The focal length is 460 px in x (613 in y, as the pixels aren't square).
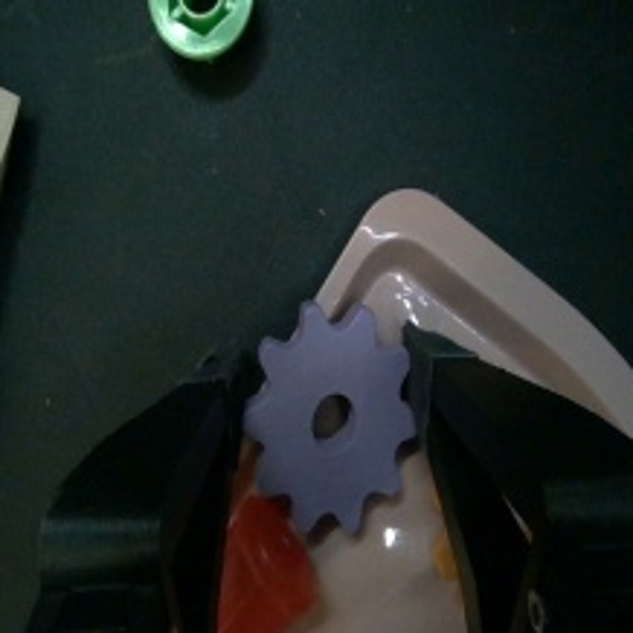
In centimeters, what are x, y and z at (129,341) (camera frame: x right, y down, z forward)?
(-6.1, 0.6, 14.6)

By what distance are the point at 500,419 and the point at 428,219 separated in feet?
0.208

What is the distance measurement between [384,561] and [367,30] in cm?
12.8

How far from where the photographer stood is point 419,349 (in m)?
0.126

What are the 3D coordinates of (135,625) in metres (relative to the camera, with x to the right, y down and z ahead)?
(-0.027, 0.034, 0.068)

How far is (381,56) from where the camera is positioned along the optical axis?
150 millimetres

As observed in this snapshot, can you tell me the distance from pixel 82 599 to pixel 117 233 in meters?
0.098

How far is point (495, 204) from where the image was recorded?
15.0 centimetres

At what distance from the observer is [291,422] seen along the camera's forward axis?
0.132 meters

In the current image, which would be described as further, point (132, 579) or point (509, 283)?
point (509, 283)

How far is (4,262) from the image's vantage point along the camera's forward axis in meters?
0.146

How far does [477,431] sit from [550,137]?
94mm

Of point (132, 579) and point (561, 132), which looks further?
point (561, 132)

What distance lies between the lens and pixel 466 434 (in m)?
0.101

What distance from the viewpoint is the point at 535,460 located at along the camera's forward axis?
7.7 centimetres

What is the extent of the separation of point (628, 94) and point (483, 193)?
55 mm

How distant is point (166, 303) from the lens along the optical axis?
0.147m

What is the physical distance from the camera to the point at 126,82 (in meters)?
0.148

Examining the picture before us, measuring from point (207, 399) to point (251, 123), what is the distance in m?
0.076

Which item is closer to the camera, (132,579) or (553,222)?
(132,579)

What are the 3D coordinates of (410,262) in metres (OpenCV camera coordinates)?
(0.029, -0.013, 0.143)
